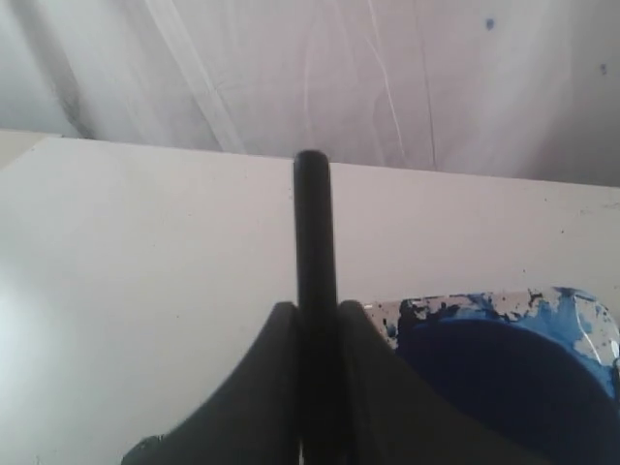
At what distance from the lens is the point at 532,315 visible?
0.387 metres

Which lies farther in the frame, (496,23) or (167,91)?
(167,91)

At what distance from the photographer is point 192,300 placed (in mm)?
529

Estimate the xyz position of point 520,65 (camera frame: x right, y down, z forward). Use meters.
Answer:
(0.233, -0.161, 0.531)

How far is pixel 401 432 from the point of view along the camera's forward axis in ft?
0.215

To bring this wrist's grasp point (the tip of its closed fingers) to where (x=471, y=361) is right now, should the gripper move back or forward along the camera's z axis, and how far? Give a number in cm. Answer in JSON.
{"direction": "forward", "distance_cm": 26.0}

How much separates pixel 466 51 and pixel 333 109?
0.223 metres

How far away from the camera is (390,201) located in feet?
1.833

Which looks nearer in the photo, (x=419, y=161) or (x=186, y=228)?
(x=186, y=228)

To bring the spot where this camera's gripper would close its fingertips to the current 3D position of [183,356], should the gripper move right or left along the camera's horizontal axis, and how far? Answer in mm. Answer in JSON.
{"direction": "left", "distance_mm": 125}

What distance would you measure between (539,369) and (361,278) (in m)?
0.178

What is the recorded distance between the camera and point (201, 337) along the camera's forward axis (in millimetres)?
484

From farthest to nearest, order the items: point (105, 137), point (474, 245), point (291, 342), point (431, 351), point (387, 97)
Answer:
point (105, 137) → point (387, 97) → point (474, 245) → point (431, 351) → point (291, 342)

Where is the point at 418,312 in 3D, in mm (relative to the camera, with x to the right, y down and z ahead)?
(95, 87, 416)

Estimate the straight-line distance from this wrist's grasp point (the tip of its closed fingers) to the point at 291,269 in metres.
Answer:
0.402

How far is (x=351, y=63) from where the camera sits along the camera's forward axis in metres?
0.653

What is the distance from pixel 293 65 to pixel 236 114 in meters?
0.177

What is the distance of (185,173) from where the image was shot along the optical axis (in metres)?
0.742

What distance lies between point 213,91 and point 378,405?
0.808 meters

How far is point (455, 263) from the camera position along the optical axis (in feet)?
1.518

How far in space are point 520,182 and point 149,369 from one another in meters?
0.432

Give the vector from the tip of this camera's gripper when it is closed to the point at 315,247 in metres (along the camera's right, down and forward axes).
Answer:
(0.000, -0.026, -0.012)

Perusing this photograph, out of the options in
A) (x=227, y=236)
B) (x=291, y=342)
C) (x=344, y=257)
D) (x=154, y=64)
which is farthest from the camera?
(x=154, y=64)

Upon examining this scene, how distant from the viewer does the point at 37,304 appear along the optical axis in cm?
60.3

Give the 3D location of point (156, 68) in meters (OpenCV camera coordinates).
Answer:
(-0.274, -0.258, 0.862)

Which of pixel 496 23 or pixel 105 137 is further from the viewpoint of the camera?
pixel 105 137

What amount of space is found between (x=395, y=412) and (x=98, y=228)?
27.60 inches
